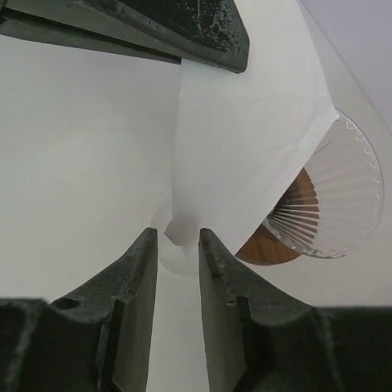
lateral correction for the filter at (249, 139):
Right
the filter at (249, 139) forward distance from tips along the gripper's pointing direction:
1.2 in
